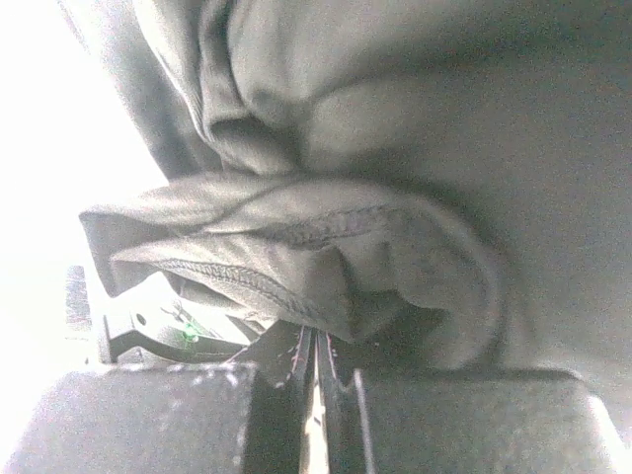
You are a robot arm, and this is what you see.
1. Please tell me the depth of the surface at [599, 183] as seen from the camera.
Roughly 6.9 centimetres.
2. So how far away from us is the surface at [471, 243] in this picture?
Roughly 8.8 centimetres.
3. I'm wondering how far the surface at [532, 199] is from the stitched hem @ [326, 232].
Roughly 5.0 centimetres.
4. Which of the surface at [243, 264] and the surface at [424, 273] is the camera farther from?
The surface at [243, 264].
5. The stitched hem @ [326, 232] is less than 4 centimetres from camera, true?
No.
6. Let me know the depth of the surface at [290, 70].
Roughly 8.4 centimetres.
